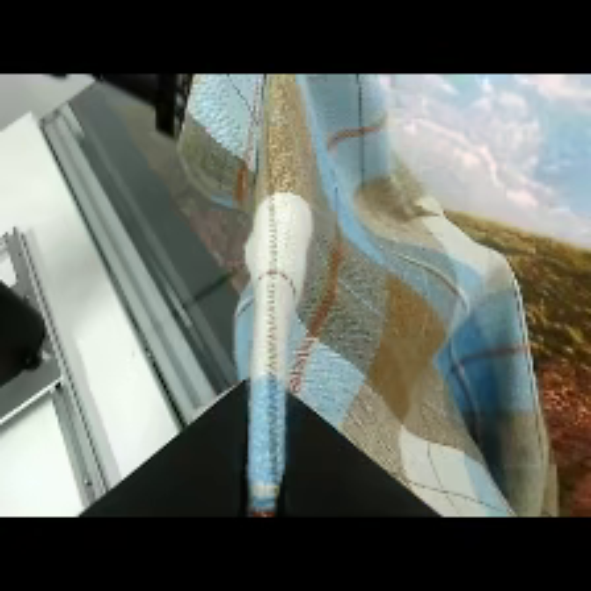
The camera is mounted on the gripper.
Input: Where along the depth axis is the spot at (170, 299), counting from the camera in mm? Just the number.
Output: 648
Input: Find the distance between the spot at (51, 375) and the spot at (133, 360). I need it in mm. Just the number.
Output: 88
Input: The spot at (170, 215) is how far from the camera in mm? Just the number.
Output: 739
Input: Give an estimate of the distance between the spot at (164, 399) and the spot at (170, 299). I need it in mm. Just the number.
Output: 128
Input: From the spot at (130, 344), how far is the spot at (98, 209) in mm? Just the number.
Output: 266
